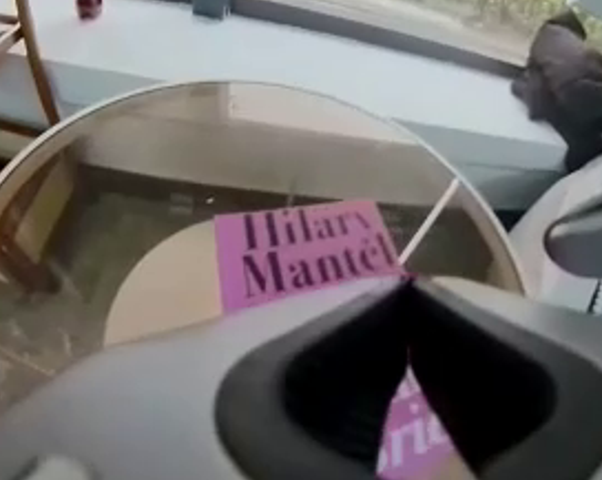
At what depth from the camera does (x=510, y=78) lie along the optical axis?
0.758m

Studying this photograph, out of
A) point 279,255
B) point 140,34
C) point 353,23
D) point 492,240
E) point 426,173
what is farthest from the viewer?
point 353,23

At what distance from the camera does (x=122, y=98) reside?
1.340 ft

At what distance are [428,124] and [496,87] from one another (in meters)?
0.344

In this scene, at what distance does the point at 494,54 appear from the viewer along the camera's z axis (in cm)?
71.5

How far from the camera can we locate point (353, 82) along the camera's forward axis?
0.620 metres

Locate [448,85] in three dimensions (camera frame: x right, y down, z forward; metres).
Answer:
(0.346, -0.359, 0.682)

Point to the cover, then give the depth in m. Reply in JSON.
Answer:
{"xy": [304, 251], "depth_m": 0.317}

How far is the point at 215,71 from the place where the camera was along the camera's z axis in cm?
56.9

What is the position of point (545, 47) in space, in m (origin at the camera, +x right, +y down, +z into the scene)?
(0.620, -0.460, 0.598)

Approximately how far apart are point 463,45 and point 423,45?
0.406 ft

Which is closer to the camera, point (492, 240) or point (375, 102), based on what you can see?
point (492, 240)

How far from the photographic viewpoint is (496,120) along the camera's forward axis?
636mm

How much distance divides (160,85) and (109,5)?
42.3 cm

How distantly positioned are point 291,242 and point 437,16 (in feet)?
2.577

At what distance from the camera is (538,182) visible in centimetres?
73.9

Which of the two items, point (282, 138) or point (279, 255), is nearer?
point (279, 255)

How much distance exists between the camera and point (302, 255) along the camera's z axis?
1.031 ft
